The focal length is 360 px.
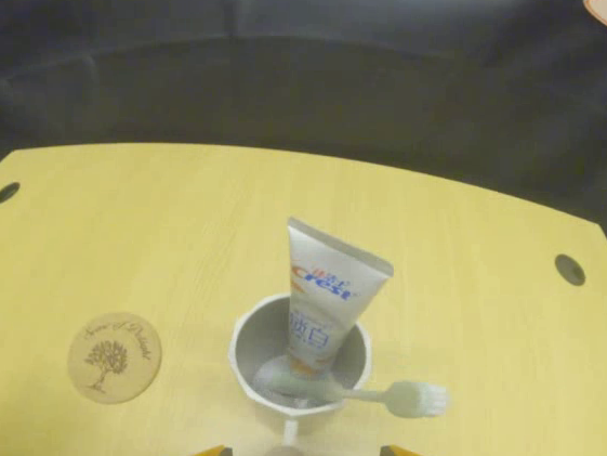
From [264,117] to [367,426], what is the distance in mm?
488

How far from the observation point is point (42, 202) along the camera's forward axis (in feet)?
1.31

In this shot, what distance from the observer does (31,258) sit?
32.0cm

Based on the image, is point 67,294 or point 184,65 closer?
point 67,294

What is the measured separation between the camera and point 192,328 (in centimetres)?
27.4

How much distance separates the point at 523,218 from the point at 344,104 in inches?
12.47

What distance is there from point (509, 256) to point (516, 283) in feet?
0.15

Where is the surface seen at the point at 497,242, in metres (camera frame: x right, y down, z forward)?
(0.241, 0.009, 0.389)

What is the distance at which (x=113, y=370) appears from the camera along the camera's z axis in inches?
9.14

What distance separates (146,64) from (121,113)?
116 millimetres

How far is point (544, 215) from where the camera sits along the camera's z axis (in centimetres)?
45.1

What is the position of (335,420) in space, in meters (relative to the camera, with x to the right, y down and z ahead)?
(0.024, 0.160, 0.220)

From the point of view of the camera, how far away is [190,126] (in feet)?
1.79

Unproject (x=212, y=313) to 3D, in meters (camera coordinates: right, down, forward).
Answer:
(-0.080, 0.082, 0.287)

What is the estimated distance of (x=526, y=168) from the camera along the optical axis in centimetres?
48.6

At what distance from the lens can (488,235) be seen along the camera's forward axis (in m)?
0.40

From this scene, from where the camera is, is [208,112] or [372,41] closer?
[372,41]

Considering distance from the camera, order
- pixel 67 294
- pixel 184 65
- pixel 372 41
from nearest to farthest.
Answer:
pixel 67 294
pixel 372 41
pixel 184 65

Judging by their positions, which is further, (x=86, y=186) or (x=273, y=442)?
(x=86, y=186)

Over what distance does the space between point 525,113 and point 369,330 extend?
0.44 metres

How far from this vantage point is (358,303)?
14.1 cm

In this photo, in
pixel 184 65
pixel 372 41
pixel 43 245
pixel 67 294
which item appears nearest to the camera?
pixel 67 294

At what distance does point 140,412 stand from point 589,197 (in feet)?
2.43
